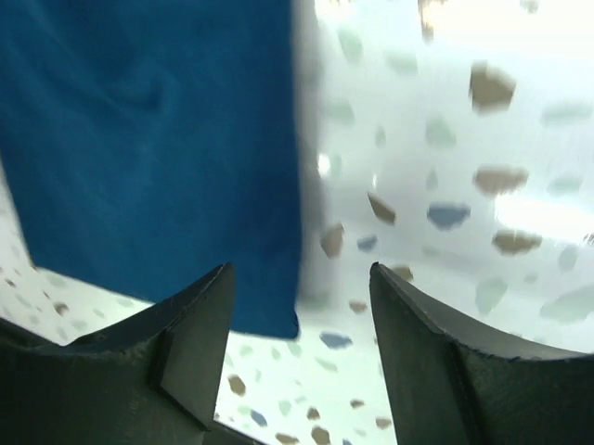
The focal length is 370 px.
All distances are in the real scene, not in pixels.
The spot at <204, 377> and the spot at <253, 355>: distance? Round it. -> 6 in
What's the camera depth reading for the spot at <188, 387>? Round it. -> 4 in
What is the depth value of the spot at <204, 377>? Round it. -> 4 in
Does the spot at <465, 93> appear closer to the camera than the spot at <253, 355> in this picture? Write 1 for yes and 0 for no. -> 1
